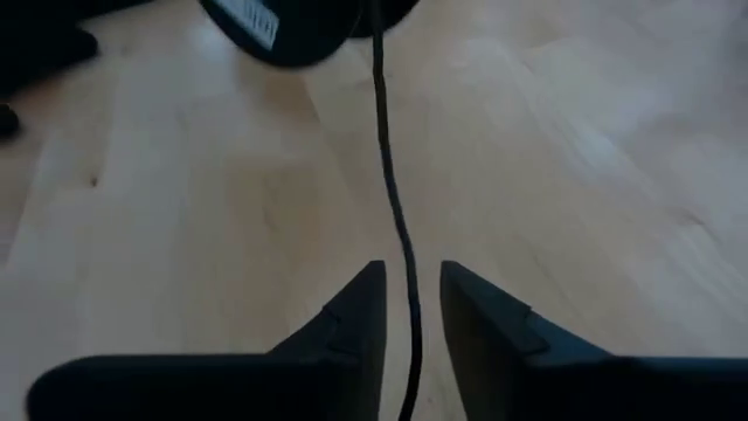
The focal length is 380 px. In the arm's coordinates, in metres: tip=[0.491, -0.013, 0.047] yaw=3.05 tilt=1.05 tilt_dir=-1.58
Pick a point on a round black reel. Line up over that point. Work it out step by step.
Round black reel: pixel (289, 33)
Where the gripper would land: (422, 333)
Gap right in the image ≈ -0.026 m
Gap up in the image ≈ 0.042 m
Image right, in the arm's axes = (cos(yaw), sin(yaw)) = (cos(3.05), sin(3.05)) = (-0.996, 0.091)
Image up, in the arm's axes = (-sin(yaw), cos(yaw)) = (-0.091, -0.996)
Move = gap right × image right + gap up × image up = -0.026 × (-0.996, 0.091) + 0.042 × (-0.091, -0.996) = (0.022, -0.044) m
Goal = tip + move = (0.491, -0.013) + (0.022, -0.044) = (0.513, -0.057) m
Length of the move = √(0.022² + (-0.044)²) = 0.049 m
Lined up already (within 0.02 m)? 0.049 ≥ 0.02, so no
